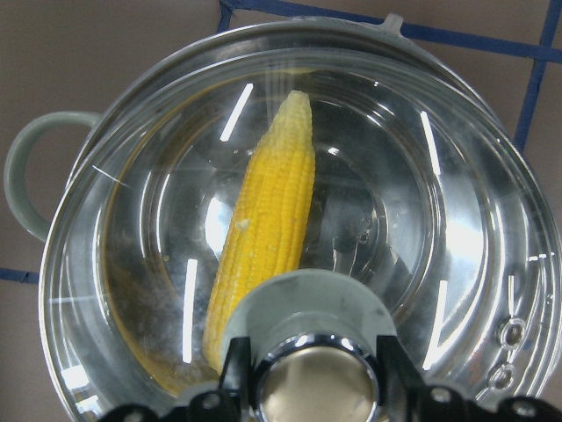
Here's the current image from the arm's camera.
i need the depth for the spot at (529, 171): 18.7 cm
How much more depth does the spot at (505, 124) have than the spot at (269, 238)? 8.2 cm
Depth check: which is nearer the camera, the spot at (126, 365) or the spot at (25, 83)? the spot at (126, 365)
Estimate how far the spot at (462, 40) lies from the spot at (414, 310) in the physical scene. 20.3 cm
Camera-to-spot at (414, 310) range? 28.4 cm
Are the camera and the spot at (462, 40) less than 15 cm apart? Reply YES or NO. NO
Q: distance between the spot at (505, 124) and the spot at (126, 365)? 31.6 cm
